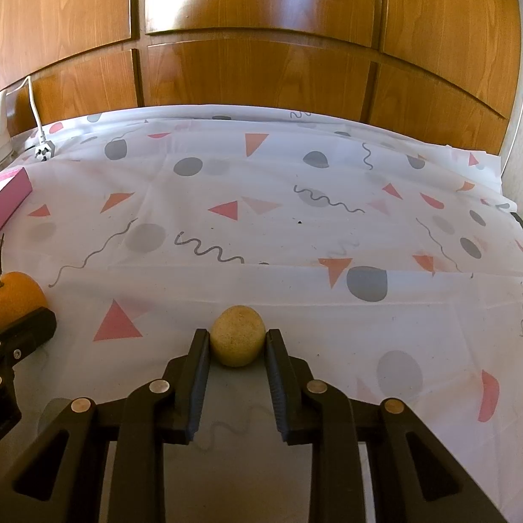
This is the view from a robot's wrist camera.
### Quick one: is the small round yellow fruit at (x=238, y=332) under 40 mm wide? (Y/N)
Y

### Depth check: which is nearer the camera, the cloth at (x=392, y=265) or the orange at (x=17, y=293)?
the orange

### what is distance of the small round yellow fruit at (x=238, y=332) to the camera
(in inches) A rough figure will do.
4 in

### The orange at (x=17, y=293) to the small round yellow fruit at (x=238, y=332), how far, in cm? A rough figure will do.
12 cm

